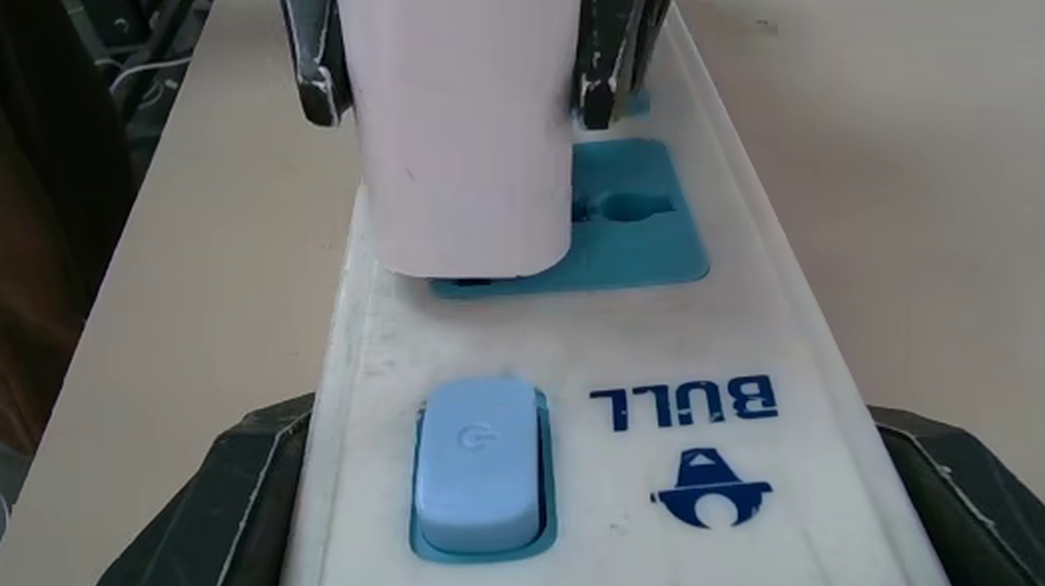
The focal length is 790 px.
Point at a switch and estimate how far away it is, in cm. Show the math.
Location: (477, 459)
Opposite edges: (417, 465), (539, 465)
Apparent span = 539 − 417 = 122 px
Physical span ≈ 1.1 cm
Distance = focal length × physical span / apparent span = 790 × 1.1 / 122 = 7.1 cm
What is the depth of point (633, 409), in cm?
7.7
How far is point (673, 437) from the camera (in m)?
0.07
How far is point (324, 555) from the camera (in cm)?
6.7
